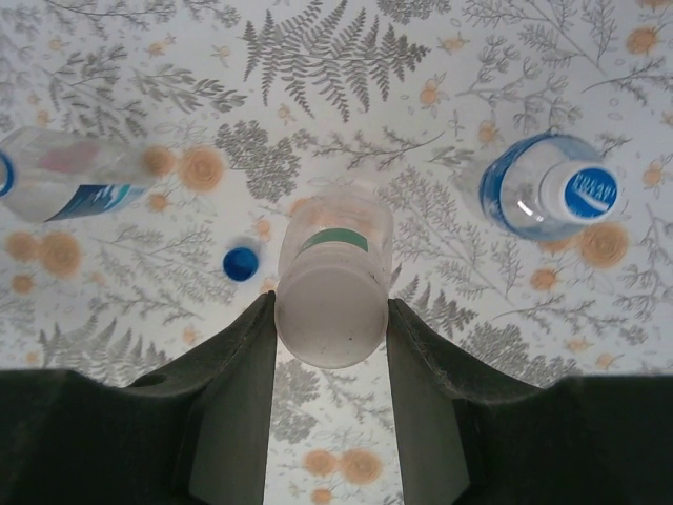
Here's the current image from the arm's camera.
measured depth of the green-label bottle located at (335, 242):
6.0 in
the spot at (424, 340) depth:
3.9 in
farther from viewpoint the spot at (28, 152) vs the spot at (434, 72):
the spot at (434, 72)
